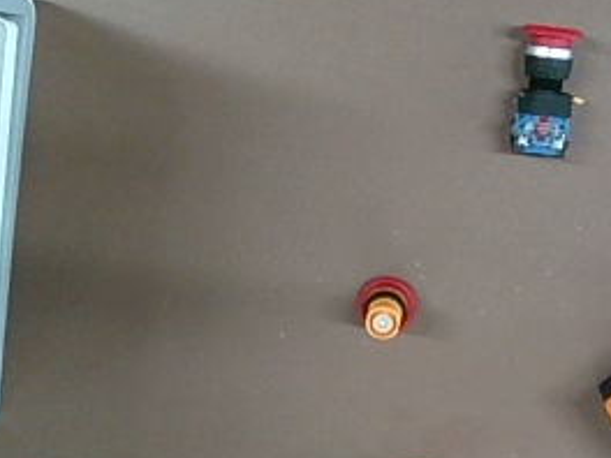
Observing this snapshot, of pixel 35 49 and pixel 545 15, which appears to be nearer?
pixel 545 15

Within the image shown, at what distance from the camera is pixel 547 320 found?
578 mm

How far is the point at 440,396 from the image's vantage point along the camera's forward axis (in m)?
0.597

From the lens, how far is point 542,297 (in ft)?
1.888

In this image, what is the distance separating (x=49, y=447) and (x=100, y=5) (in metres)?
0.295

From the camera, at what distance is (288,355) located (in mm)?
607

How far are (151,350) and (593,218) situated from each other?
0.305 metres

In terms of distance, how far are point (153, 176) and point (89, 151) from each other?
0.141ft

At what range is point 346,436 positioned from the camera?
24.07 inches

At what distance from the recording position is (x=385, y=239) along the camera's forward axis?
58.4 centimetres

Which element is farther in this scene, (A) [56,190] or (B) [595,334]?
(A) [56,190]

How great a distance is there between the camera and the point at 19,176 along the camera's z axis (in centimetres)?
61.2

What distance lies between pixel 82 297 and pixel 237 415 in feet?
0.418

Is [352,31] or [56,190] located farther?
[56,190]

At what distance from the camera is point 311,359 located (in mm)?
605

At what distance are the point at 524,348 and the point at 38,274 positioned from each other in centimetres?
32.2

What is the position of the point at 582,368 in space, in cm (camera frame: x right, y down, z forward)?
(18.5, 9.4, 58.0)

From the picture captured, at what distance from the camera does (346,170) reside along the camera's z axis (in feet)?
1.905

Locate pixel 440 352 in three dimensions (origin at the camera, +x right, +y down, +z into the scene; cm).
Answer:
(9.0, 8.3, 59.2)

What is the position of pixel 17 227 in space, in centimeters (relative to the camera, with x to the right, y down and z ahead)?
(-18.1, 0.0, 61.9)

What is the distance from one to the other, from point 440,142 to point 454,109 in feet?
0.073
